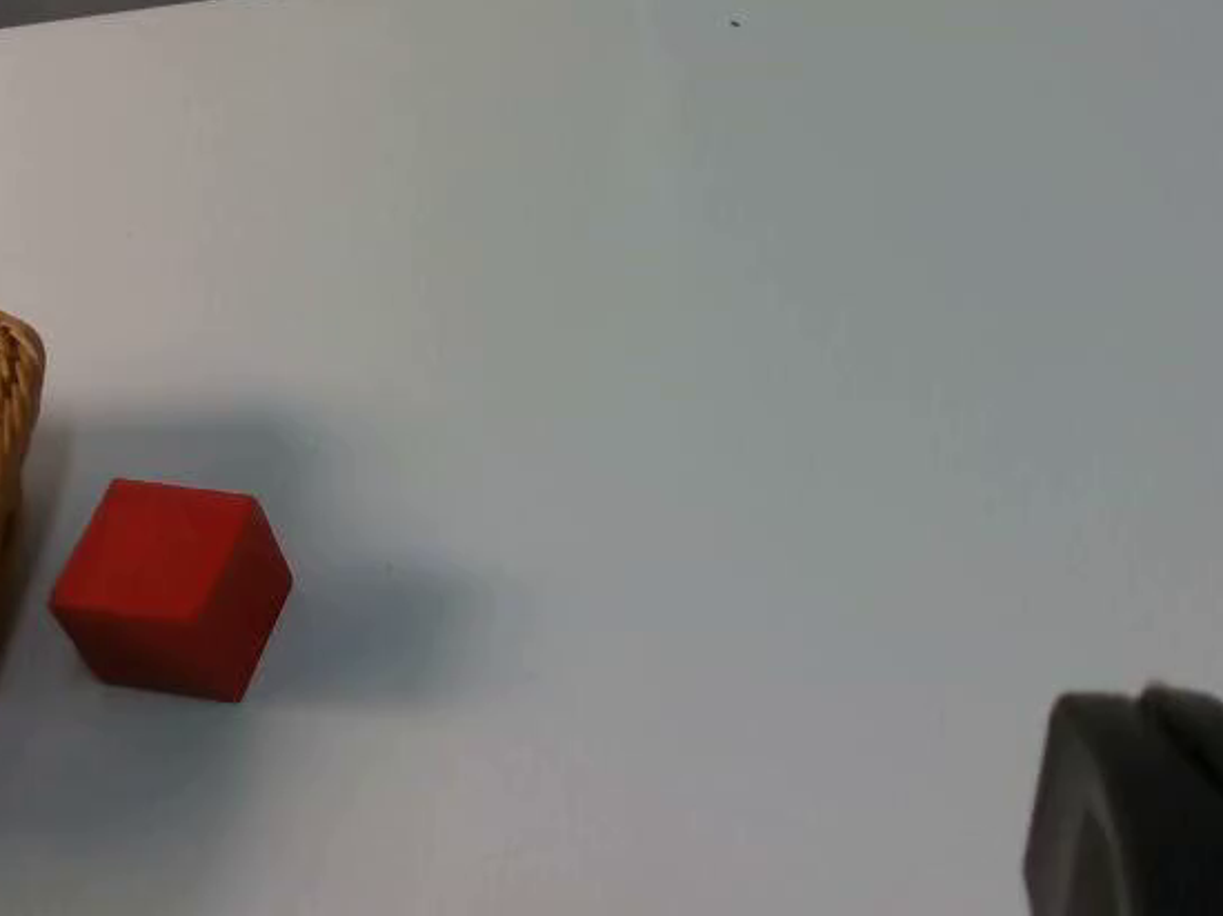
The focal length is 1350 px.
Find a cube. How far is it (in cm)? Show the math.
Location: (170, 588)
Edge pixels: (61, 571), (283, 605)
Size in the image = sqrt((283 - 61)**2 + (605 - 571)**2) = 225 px
Actual size ~ 6.8 cm
Depth = focal length * actual size / size in the image = 1350 * 6.8 / 225 = 40.8 cm
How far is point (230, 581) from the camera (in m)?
0.42
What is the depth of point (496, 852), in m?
0.39
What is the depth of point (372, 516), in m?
0.47
